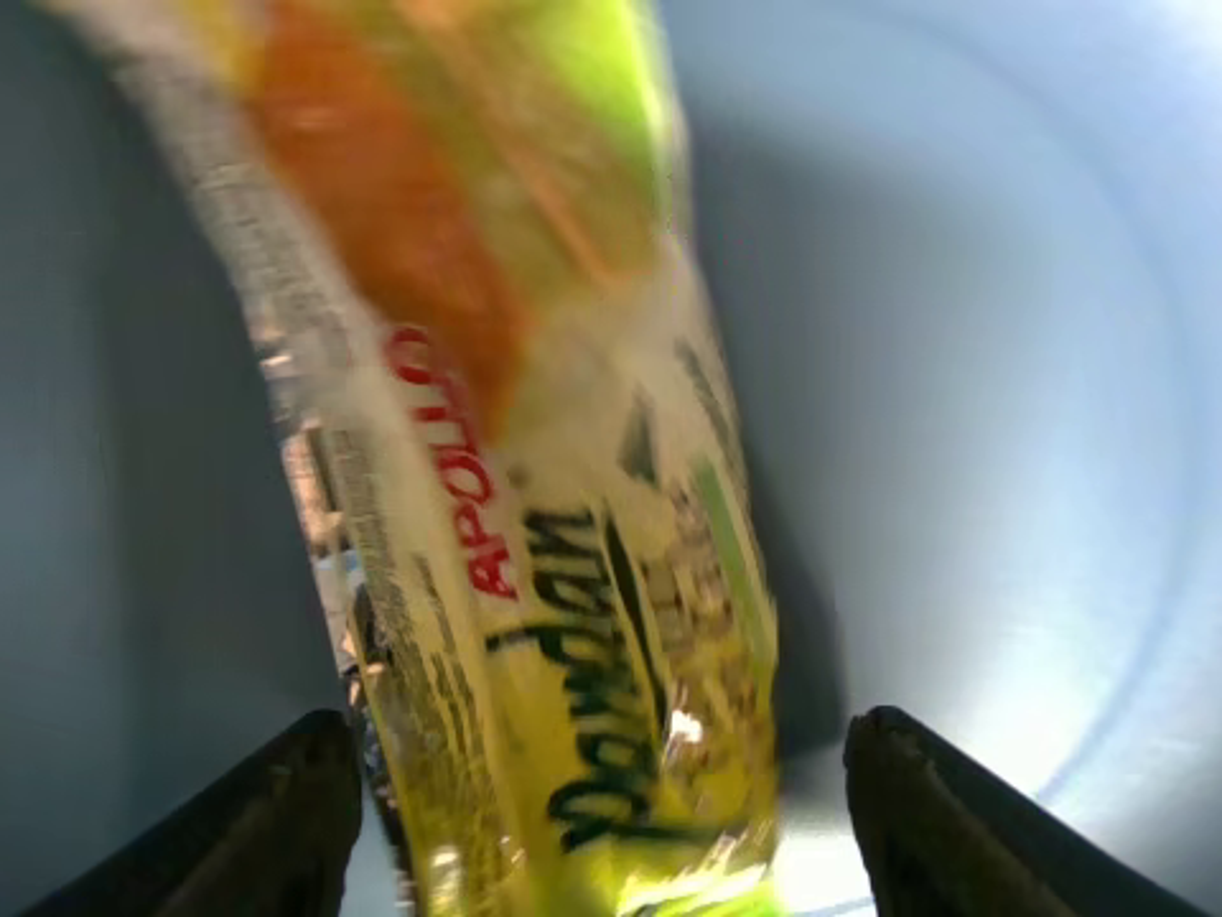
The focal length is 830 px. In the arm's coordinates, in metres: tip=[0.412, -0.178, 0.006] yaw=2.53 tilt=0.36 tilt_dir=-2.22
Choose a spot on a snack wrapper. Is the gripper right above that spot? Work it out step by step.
Snack wrapper: pixel (423, 143)
Spot straight below the gripper: (588, 753)
Error right in the image ≈ -0.017 m
Error up in the image ≈ 0.066 m
Image right, in the arm's axes = (cos(yaw), sin(yaw)) = (cos(2.53), sin(2.53)) = (-0.819, 0.574)
Image up, in the arm's axes = (-sin(yaw), cos(yaw)) = (-0.574, -0.819)
Move = error right × image right + error up × image up = -0.017 × (-0.819, 0.574) + 0.066 × (-0.574, -0.819) = (-0.024, -0.064) m
New position = tip + move = (0.412, -0.178) + (-0.024, -0.064) = (0.388, -0.242) m
Length of the move = √((-0.024)² + (-0.064)²) = 0.068 m
Lined up (within 0.02 m)? 0.068 ≥ 0.02, so no
